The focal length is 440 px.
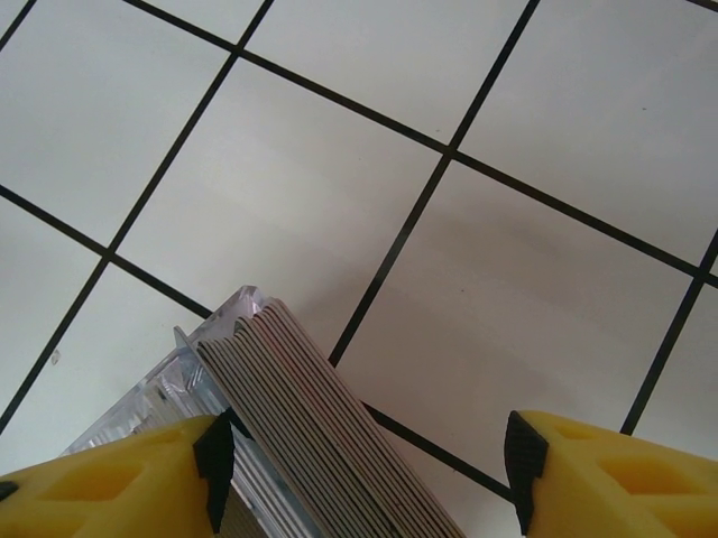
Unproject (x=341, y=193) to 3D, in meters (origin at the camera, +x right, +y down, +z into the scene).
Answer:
(-0.007, -0.031, 0.172)

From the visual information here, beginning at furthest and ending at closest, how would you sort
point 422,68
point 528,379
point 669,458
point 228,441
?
point 422,68 > point 528,379 > point 228,441 > point 669,458

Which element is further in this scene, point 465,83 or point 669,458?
point 465,83

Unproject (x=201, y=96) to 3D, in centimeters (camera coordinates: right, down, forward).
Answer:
(-6.6, -7.4, 18.4)

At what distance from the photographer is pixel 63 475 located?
0.067m

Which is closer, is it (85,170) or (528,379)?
(528,379)

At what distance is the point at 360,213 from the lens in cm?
17.0

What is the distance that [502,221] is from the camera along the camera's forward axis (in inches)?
6.49

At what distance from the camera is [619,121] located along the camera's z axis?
16.7 cm

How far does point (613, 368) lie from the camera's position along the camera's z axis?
153mm

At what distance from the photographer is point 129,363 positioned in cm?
16.8

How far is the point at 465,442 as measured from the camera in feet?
0.505

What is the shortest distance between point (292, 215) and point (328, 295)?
3.4 centimetres

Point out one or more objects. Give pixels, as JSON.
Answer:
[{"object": "clear tray", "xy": [158, 392]}, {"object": "credit cards", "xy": [304, 416]}]

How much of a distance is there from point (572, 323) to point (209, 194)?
0.478ft

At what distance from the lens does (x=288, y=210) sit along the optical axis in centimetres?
17.3

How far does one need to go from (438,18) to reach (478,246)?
0.096 metres
